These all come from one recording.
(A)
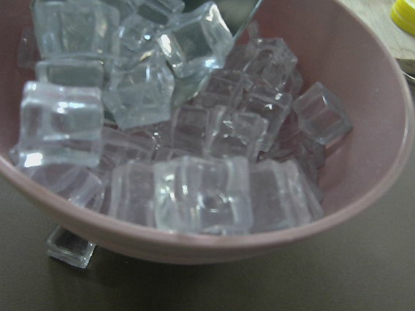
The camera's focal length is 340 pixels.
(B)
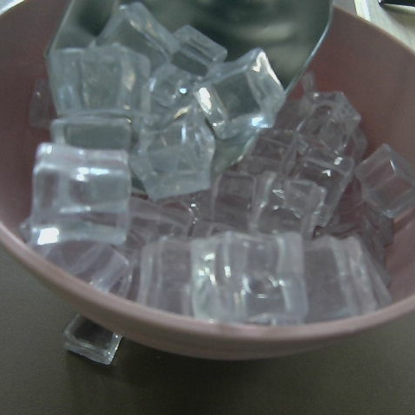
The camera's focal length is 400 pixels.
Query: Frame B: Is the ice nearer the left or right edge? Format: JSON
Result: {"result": "right"}
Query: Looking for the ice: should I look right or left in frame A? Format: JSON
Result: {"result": "right"}
